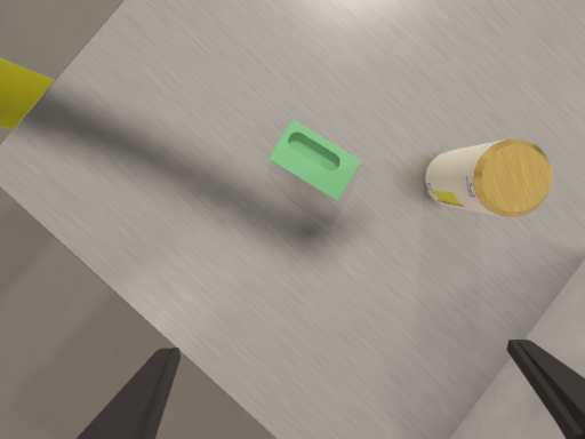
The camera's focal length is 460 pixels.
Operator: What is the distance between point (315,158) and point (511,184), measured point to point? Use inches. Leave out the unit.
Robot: 7
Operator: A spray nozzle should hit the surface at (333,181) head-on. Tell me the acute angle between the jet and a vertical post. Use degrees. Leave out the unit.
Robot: 0
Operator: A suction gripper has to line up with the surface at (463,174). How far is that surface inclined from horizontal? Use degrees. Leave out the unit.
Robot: 90
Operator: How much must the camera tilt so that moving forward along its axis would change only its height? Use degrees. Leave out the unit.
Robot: 5
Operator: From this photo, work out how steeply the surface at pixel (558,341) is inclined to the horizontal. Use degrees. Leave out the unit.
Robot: 90
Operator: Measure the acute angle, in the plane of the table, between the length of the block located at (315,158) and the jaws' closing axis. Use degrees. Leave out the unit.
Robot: 33
